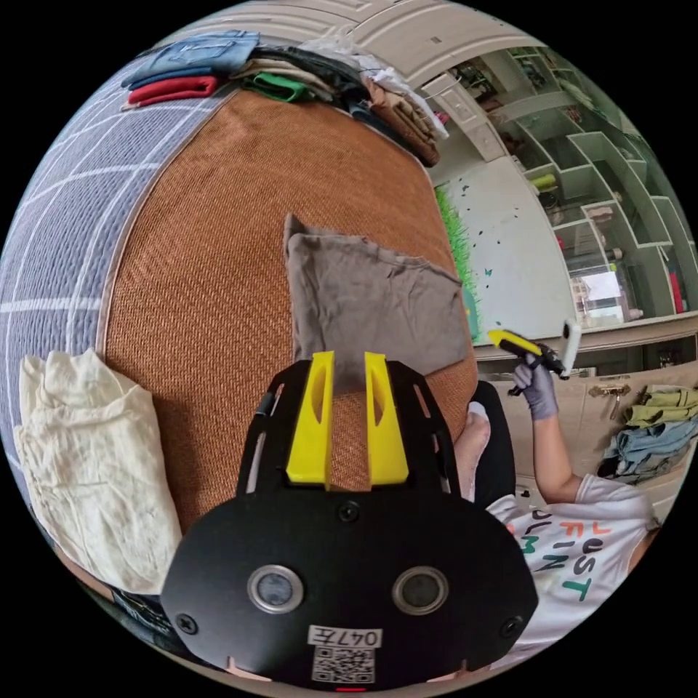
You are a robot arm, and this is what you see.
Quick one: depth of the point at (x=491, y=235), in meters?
1.953

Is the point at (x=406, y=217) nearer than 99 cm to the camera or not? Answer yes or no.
yes

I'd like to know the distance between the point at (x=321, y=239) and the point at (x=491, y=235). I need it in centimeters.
269.3

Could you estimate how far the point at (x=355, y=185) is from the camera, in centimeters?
57.1

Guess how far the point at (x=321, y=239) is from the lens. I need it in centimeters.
44.9

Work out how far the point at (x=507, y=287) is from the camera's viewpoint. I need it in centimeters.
191.2

